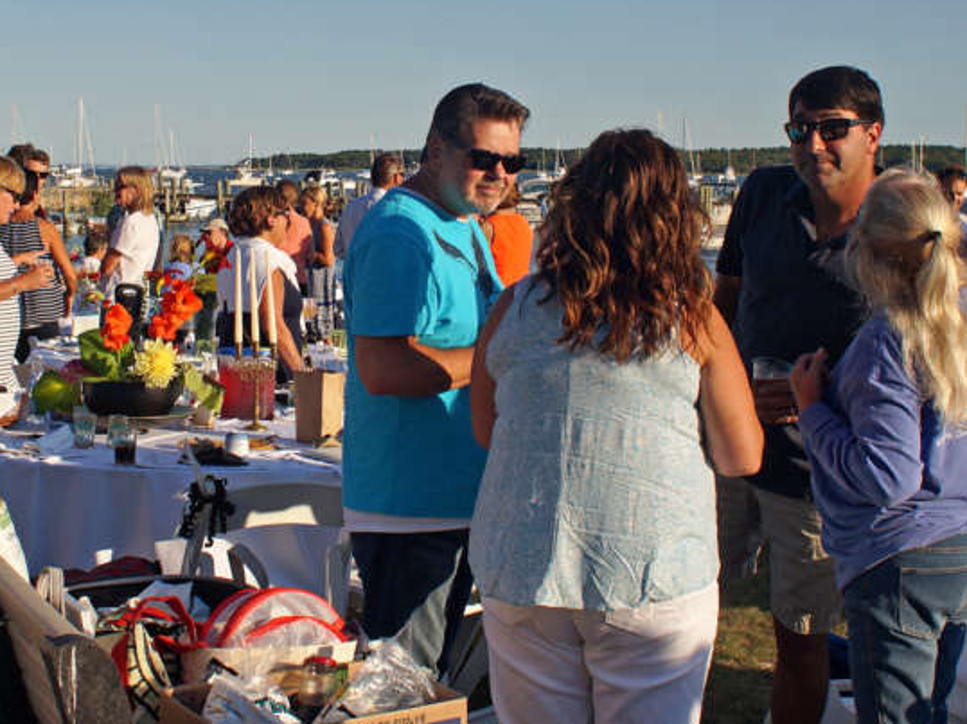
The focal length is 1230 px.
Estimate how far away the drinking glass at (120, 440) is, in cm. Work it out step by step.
Edge pixels: (121, 415), (123, 465)
True span: about 16.4 cm
Span in the image = sqrt((123 - 121)^2 + (465 - 415)^2) = 50 px
Distance from the camera = focal length * true span / span in the image = 1230 * 16.4 / 50 = 403.4 cm
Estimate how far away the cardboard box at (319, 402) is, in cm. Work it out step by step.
Edge pixels: (319, 368), (319, 444)
True span: about 26.8 cm
Span in the image = 444 - 368 = 76 px
Distance from the camera = focal length * true span / span in the image = 1230 * 26.8 / 76 = 433.7 cm
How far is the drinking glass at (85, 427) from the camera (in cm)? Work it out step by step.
Edge pixels: (83, 406), (83, 449)
True span: about 14.7 cm
Span in the image = 449 - 406 = 43 px
Distance from the camera = focal length * true span / span in the image = 1230 * 14.7 / 43 = 420.5 cm
